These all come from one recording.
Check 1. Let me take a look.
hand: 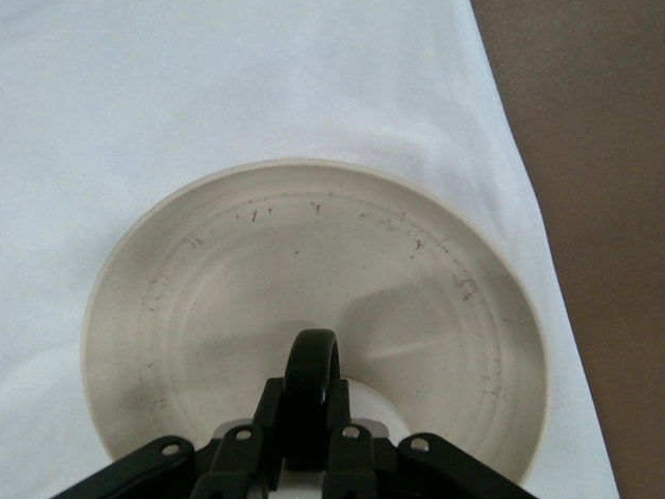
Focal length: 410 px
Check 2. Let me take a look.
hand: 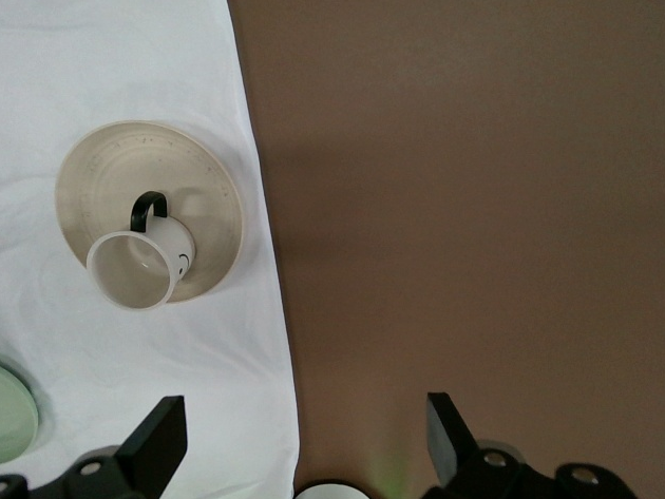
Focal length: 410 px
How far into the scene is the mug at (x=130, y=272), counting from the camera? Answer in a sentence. It's about 20.4 in away.
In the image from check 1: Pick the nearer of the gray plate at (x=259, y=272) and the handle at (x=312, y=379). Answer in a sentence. That's the handle.
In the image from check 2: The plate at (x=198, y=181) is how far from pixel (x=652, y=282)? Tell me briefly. Roughly 22.9 in.
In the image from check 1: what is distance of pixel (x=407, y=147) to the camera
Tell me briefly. 7.5 in from the camera.
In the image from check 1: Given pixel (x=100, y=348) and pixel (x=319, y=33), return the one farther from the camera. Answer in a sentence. That would be pixel (x=100, y=348).
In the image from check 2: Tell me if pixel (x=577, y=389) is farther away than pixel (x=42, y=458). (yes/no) no
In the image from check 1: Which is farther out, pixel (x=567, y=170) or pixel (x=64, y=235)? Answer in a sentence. Pixel (x=64, y=235) is farther.
